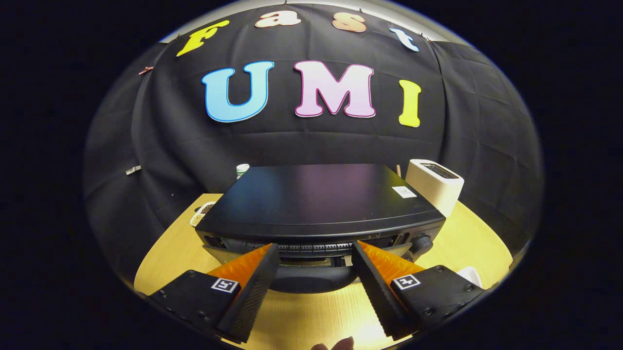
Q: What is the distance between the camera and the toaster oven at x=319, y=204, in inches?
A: about 7.7 inches
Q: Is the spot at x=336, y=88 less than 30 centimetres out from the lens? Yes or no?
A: no
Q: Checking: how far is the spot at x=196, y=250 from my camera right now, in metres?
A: about 0.285 metres
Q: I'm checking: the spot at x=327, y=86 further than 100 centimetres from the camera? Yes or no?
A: no
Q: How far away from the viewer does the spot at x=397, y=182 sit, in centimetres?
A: about 24.6 centimetres
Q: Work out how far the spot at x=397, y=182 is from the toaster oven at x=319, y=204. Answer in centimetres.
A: about 14.7 centimetres
